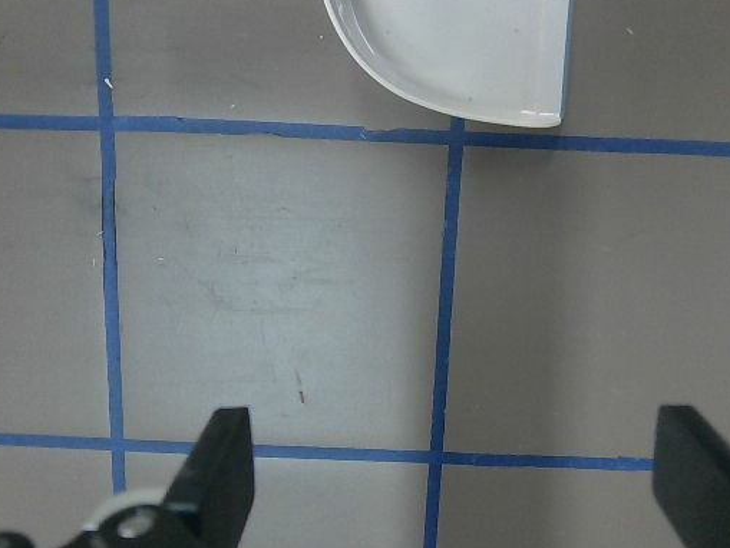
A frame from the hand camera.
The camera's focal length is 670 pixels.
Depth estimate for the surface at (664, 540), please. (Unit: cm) around 50.7 cm
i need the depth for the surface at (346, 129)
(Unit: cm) around 45.5 cm
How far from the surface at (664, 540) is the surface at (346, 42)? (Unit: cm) around 43.8 cm
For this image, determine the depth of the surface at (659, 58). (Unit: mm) around 432 mm
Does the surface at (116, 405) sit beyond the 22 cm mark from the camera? yes
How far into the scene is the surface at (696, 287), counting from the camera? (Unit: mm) around 464 mm
